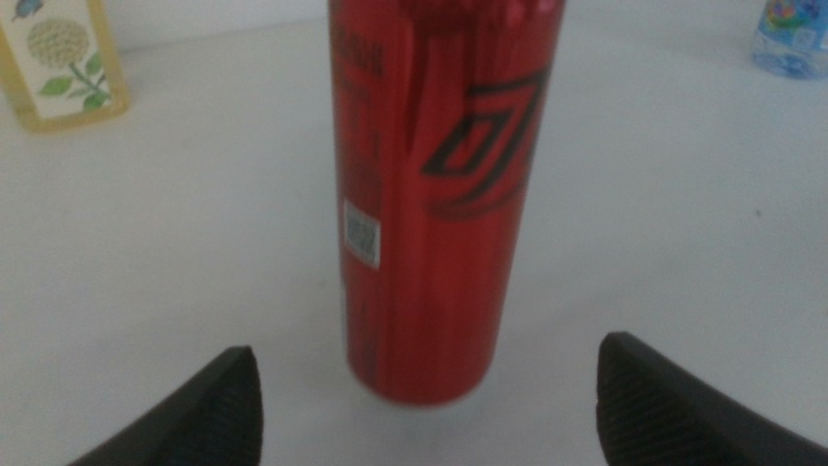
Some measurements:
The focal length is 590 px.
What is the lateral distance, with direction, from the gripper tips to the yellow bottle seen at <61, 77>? It comes to 7.8 in to the left.
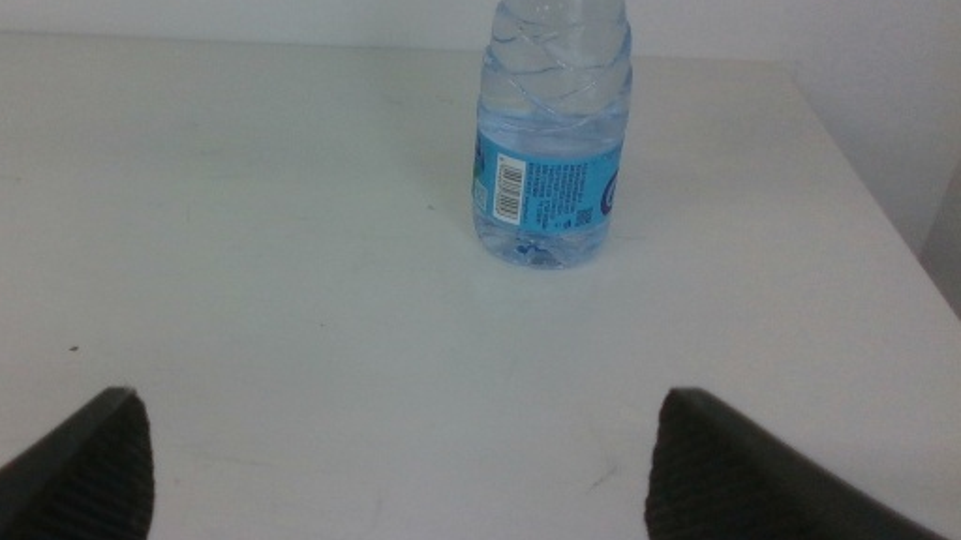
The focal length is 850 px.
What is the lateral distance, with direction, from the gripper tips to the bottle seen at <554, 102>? It comes to 2.8 in to the right.
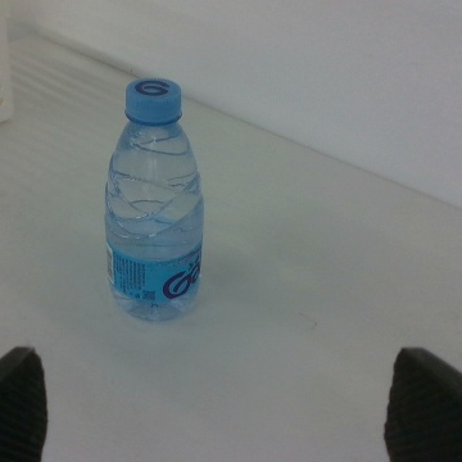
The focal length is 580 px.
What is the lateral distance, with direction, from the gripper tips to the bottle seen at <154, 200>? It comes to 1.1 in to the left.
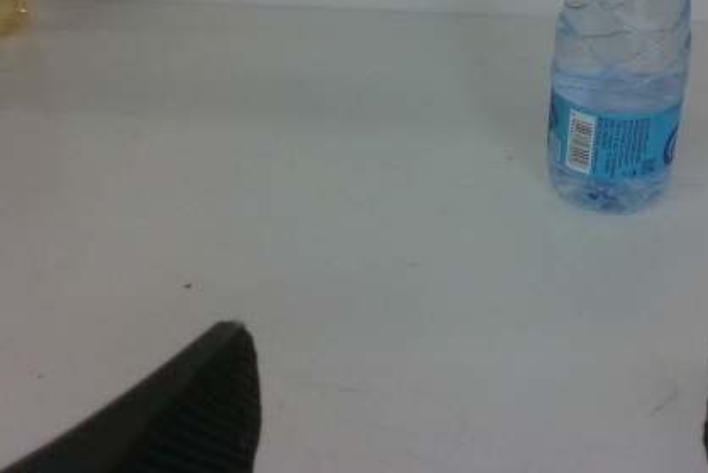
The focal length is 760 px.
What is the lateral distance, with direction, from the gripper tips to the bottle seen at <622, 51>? It comes to 2.7 in to the right.
